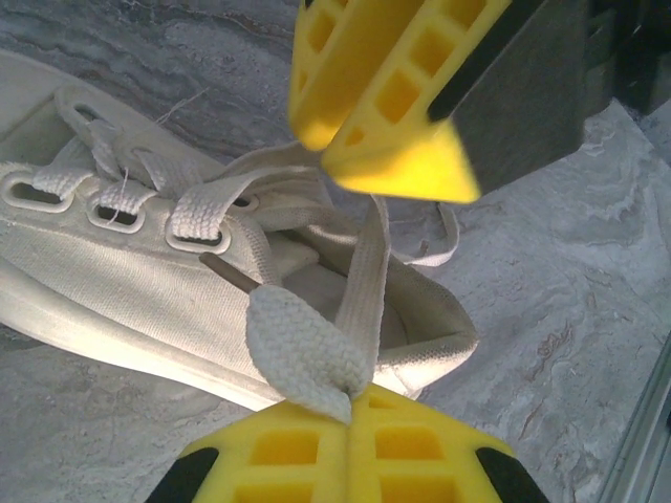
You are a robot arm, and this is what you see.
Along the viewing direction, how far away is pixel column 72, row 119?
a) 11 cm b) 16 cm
b
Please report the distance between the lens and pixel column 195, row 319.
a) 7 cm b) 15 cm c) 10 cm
b
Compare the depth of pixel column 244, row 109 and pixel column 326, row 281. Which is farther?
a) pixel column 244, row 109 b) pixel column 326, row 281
a
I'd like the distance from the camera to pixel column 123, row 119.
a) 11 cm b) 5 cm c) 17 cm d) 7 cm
c
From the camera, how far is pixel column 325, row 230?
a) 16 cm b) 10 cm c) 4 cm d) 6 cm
a
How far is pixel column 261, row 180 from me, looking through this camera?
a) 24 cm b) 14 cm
b
